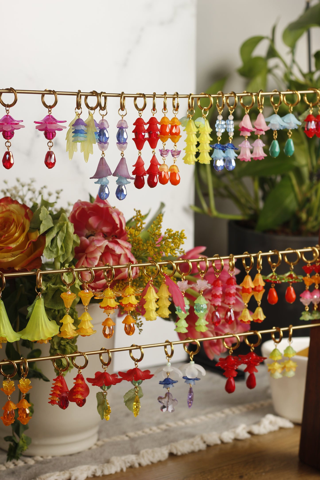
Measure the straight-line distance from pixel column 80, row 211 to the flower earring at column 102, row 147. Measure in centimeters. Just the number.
10.4
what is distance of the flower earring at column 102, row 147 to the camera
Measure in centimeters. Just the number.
60.2
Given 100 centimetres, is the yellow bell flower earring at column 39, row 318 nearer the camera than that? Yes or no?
Yes.
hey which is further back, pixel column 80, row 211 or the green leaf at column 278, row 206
green leaf at column 278, row 206
